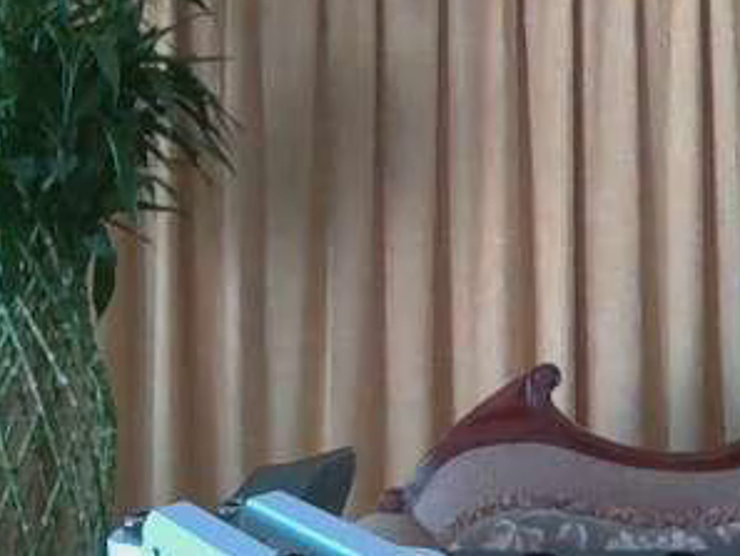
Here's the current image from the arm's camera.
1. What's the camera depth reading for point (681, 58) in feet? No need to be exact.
8 feet
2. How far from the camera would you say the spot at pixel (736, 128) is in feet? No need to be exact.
8 feet
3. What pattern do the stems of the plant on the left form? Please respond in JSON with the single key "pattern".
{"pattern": "criss-cross lattice"}
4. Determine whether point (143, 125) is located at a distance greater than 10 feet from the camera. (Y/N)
N
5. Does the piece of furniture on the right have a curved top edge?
Yes, the furniture on the right has a curved top edge.
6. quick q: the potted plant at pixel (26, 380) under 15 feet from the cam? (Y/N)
Y
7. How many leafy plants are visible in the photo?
One leafy plant
